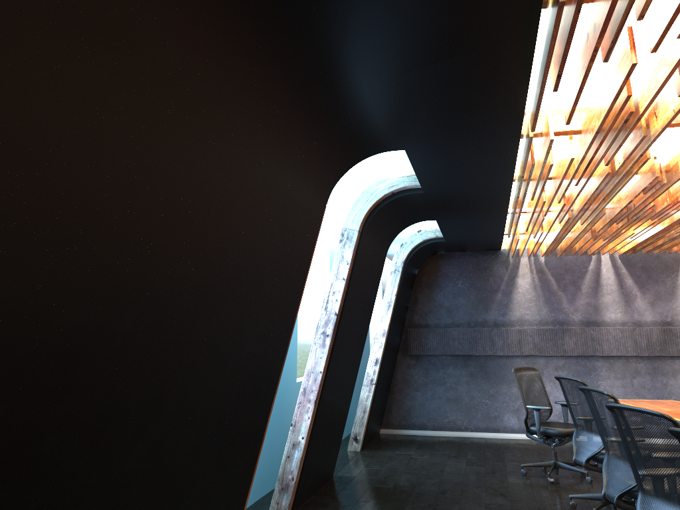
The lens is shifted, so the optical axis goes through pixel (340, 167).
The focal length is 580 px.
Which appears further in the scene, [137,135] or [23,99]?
[137,135]

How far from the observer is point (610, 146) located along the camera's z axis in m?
4.13

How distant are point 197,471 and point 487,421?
7.54m

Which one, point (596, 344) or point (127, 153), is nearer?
point (127, 153)

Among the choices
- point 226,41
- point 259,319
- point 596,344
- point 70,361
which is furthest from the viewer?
point 596,344

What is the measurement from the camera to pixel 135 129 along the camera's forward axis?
2.22m

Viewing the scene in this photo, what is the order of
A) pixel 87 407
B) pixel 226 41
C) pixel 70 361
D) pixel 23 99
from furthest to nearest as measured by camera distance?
pixel 226 41 > pixel 87 407 > pixel 70 361 > pixel 23 99

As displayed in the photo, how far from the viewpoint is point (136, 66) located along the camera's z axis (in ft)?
7.08

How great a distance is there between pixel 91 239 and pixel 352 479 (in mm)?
5920

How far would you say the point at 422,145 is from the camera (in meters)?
4.51

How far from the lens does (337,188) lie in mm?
7975

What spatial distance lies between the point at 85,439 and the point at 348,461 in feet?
20.7

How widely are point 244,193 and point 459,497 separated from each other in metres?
4.67

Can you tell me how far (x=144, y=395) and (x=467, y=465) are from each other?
6176 millimetres

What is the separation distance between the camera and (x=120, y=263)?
229 centimetres

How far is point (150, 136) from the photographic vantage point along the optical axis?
232cm

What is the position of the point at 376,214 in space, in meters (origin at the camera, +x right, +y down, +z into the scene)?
(0.38, 0.49, 6.11)

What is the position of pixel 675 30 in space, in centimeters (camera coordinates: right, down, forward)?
(152, -62, 264)

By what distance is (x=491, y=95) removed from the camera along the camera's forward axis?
3584mm

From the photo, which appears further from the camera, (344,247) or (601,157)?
(344,247)

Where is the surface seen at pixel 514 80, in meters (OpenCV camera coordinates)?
(1.01, -0.50, 3.38)

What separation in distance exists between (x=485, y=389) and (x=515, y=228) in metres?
3.80

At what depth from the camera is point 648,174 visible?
5.15m
